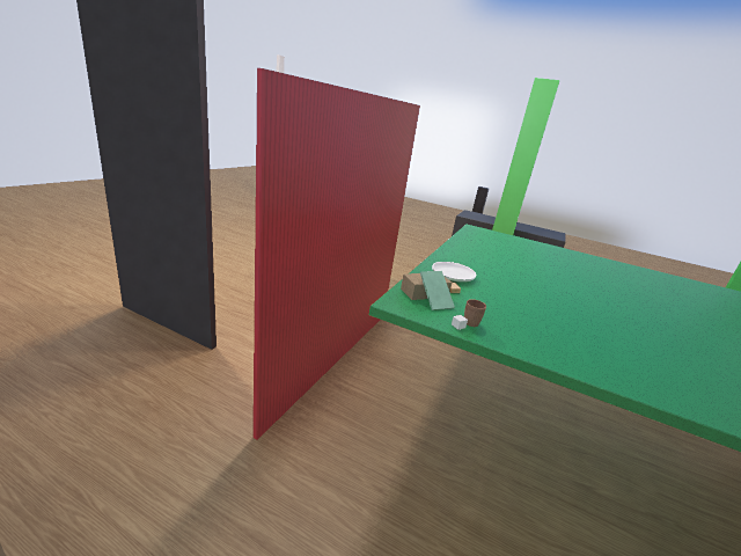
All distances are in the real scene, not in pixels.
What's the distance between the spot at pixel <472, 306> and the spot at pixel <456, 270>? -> 32.9 centimetres
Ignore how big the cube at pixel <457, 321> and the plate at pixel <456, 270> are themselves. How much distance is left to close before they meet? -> 24.8 centimetres
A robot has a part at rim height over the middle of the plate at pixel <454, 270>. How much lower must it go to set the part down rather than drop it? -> 1.5 centimetres
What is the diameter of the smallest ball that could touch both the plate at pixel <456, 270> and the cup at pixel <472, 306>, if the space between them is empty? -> 21.3 centimetres
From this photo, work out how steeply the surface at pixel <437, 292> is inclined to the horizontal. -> 37 deg
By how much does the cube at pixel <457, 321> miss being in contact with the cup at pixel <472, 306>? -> 1.1 centimetres
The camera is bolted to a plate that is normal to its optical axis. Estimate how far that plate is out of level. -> 66 deg
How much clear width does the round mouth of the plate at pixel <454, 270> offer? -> 13.7 centimetres
